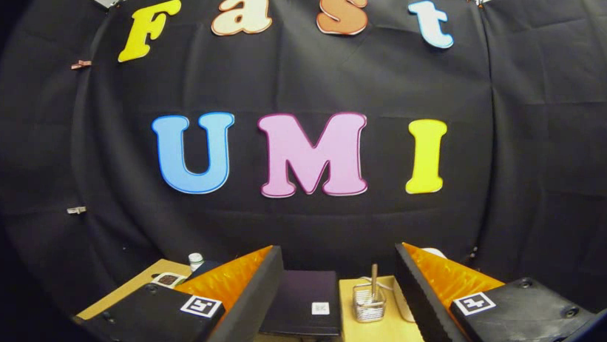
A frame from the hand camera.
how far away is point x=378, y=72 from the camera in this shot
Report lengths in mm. approx. 792 mm
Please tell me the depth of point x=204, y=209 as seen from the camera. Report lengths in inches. approx. 34.1 in
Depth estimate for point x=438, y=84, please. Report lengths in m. approx. 0.794 m
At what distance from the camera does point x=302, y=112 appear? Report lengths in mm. approx. 808 mm
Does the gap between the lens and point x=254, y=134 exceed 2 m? no
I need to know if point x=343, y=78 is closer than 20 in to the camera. no
